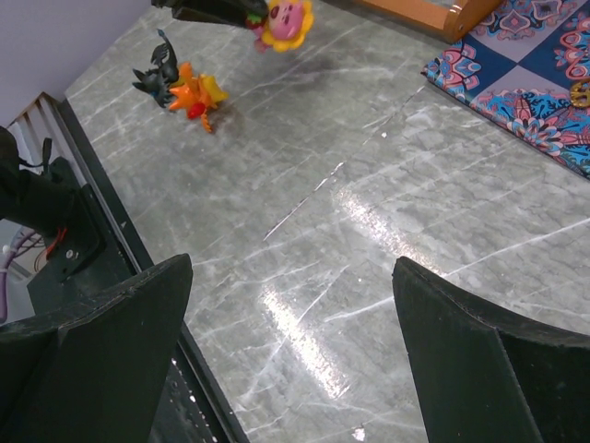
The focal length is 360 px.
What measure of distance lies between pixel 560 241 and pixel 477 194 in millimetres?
63

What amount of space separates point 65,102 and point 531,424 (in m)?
0.723

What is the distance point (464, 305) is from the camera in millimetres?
91

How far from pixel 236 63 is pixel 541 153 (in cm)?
35.6

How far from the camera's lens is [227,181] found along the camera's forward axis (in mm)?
385

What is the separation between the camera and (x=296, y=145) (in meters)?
0.368

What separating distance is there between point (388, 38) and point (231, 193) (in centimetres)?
23.0

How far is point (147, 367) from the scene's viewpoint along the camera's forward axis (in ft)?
0.356

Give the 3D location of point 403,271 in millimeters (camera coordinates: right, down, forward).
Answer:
(37, 19, 132)

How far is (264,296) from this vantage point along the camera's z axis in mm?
316

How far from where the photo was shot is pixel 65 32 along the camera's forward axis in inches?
22.94

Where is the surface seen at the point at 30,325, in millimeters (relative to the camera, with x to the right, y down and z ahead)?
(-59, 23, 78)

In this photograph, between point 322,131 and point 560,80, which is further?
point 322,131

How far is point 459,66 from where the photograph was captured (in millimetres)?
317

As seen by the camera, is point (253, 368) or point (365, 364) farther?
point (253, 368)

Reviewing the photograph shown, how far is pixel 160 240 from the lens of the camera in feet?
1.280

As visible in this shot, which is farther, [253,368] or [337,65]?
[337,65]

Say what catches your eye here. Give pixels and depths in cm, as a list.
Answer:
- orange creature (195, 92): 40.9 cm
